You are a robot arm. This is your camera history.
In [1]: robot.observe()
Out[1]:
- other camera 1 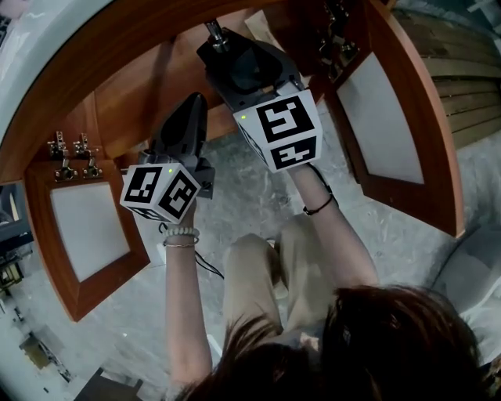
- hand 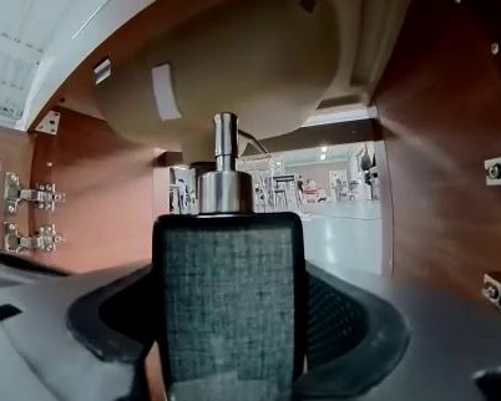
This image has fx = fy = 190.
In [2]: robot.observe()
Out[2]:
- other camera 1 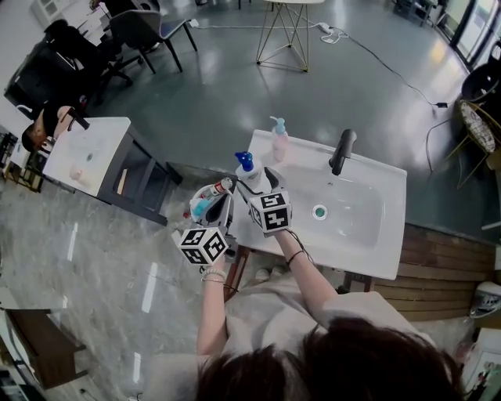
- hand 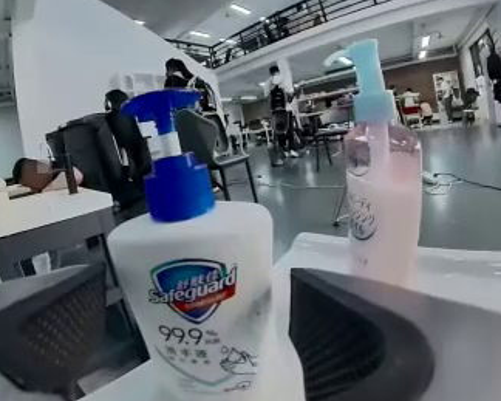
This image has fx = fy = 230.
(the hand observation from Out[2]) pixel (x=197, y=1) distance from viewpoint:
5903 mm.
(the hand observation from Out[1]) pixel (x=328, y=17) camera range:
124 mm.
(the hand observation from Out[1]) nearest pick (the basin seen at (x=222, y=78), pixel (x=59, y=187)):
The basin seen at (x=222, y=78).
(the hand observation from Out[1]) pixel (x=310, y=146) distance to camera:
378 mm.
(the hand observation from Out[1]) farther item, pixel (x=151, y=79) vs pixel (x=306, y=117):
Pixel (x=306, y=117).
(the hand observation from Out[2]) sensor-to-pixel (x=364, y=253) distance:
168 mm.
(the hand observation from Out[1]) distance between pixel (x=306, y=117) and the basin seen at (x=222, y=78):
138 mm.
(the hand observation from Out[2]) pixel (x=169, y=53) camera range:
3777 mm.
